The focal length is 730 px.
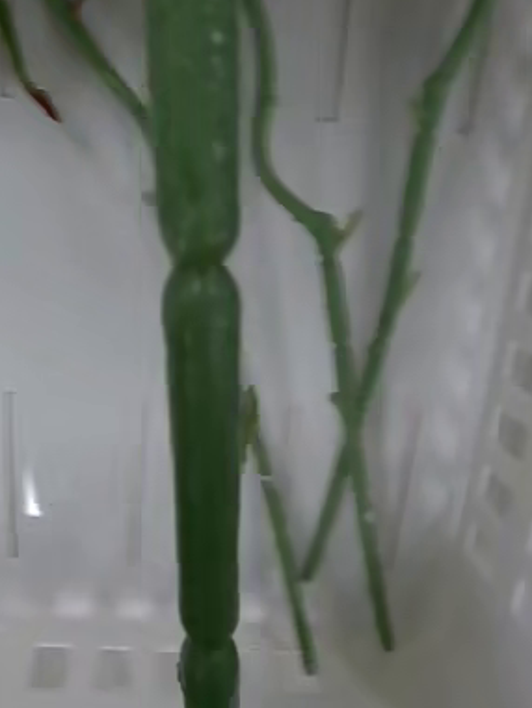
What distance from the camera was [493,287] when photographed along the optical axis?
0.916 ft

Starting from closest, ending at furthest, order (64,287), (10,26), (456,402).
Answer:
(10,26), (64,287), (456,402)

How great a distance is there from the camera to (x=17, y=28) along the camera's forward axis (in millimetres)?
236

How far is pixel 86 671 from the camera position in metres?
0.297

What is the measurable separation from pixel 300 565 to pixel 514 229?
0.521 feet

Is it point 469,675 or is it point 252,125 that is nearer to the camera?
point 252,125

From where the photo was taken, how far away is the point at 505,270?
27.8 cm

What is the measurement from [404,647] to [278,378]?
137 mm

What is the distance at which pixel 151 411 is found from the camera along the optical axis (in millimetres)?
281

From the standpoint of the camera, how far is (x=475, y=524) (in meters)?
0.299

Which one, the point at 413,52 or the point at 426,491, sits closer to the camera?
the point at 413,52

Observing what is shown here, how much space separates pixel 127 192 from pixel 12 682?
20.1cm

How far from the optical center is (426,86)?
25.5cm

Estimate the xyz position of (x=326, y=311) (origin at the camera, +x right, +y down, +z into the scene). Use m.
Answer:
(0.022, -0.016, 0.275)

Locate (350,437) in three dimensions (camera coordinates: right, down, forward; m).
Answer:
(0.033, 0.033, 0.292)

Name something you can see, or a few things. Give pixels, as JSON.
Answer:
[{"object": "cropped red flower", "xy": [203, 402]}]

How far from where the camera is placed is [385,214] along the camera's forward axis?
267 mm

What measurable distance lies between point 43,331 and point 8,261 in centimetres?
2.8
